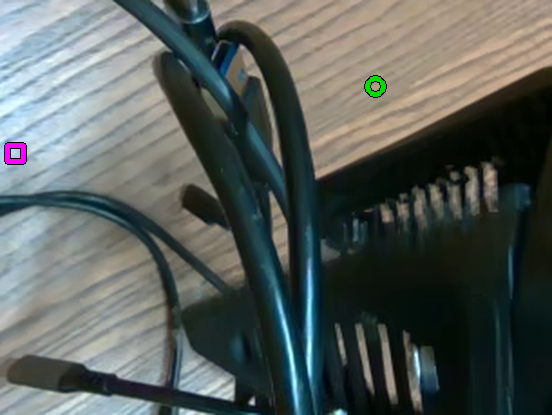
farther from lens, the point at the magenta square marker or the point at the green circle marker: the point at the green circle marker
